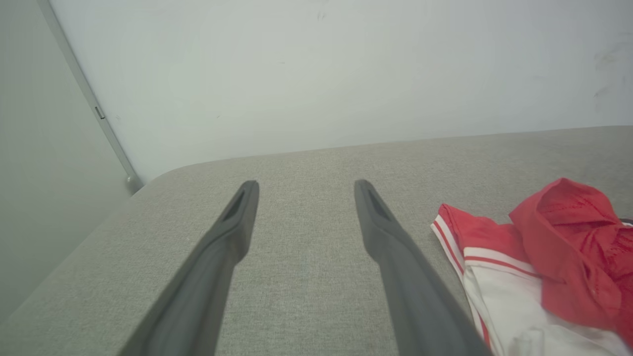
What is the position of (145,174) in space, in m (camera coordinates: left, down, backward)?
(0.583, 0.017, -0.816)

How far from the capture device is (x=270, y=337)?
19.3 cm

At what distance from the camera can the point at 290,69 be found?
2.059 feet

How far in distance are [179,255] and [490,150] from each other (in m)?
0.494

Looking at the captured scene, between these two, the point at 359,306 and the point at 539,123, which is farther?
the point at 539,123

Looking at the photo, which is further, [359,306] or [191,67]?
[191,67]

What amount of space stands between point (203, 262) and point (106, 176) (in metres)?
0.871

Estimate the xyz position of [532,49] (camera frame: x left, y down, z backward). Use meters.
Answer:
(-0.537, -0.300, -0.574)

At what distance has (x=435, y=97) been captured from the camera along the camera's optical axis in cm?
64.3

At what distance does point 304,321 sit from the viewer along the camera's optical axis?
200mm

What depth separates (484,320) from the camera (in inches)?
7.19

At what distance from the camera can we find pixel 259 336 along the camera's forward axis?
19.4 centimetres

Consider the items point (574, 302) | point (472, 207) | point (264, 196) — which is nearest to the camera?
point (574, 302)

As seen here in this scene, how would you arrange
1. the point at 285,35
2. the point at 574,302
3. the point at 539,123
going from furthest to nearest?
the point at 539,123 > the point at 285,35 > the point at 574,302

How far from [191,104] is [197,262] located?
0.731 metres

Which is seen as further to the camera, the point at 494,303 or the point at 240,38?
the point at 240,38

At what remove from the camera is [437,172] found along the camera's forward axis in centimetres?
36.1

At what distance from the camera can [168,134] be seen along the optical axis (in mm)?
738

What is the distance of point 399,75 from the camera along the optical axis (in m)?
0.621

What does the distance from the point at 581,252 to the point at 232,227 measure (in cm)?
23.3

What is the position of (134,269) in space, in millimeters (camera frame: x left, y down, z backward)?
(209, 115, -272)

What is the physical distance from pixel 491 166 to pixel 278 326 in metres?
0.360

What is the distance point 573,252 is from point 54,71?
38.34 inches
